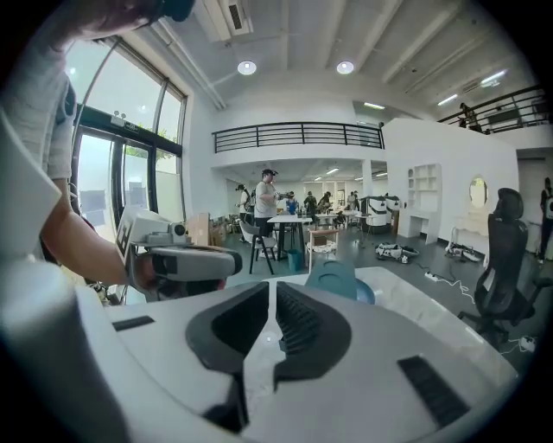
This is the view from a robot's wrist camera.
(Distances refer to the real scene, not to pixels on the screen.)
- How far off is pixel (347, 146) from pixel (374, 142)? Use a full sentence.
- The direct distance between pixel (374, 142) and pixel (347, 146) works out to 126 cm.
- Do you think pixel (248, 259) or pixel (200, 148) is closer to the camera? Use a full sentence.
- Weighing pixel (248, 259) against pixel (200, 148) for camera distance, the nearer is pixel (248, 259).
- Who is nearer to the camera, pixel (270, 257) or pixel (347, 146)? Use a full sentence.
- From the camera's viewpoint, the closer of pixel (270, 257) and pixel (347, 146) is pixel (270, 257).
